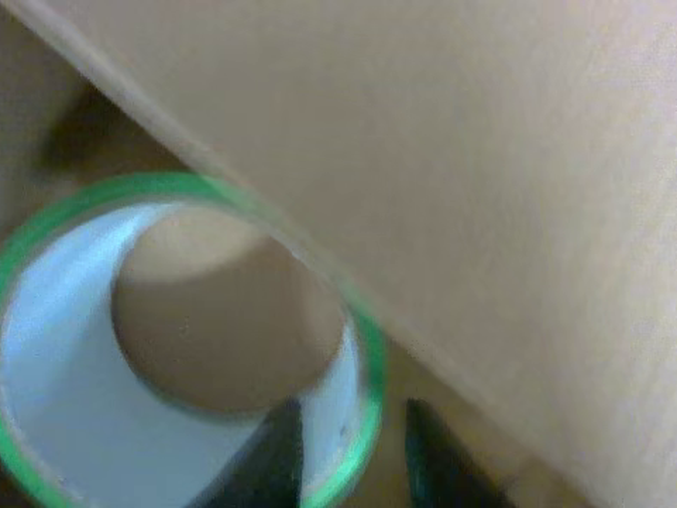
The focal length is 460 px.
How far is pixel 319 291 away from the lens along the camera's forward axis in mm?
153

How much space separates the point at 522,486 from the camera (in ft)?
0.549

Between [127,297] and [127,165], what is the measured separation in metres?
0.042

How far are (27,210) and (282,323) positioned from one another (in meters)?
0.088

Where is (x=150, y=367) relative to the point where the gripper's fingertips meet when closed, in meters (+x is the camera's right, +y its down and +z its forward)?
(-0.067, 0.004, 0.062)

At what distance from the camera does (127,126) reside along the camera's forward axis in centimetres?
14.3

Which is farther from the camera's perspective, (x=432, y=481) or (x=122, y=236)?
(x=122, y=236)

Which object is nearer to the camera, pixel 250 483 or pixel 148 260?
pixel 250 483

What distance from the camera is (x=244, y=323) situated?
0.154m

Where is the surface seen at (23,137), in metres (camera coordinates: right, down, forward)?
(-0.097, -0.036, 0.143)

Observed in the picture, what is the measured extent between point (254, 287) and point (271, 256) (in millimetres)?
12

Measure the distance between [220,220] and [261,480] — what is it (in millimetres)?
99

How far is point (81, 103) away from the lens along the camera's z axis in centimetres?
14.1

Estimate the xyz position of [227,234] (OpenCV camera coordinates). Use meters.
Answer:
(-0.035, -0.006, 0.149)

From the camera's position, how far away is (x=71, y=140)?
0.143 metres

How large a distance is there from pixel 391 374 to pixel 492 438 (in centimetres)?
4.6

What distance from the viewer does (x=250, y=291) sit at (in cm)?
15.2

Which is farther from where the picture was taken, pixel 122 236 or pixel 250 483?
pixel 122 236

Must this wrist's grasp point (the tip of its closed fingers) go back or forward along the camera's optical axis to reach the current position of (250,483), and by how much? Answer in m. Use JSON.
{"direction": "back", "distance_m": 0.034}

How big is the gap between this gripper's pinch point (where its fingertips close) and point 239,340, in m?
0.071

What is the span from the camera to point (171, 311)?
15.3cm

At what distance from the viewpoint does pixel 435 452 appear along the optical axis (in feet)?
0.226

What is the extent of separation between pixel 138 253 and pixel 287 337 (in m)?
0.055

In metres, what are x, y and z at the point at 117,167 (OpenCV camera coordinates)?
(-0.069, -0.027, 0.145)
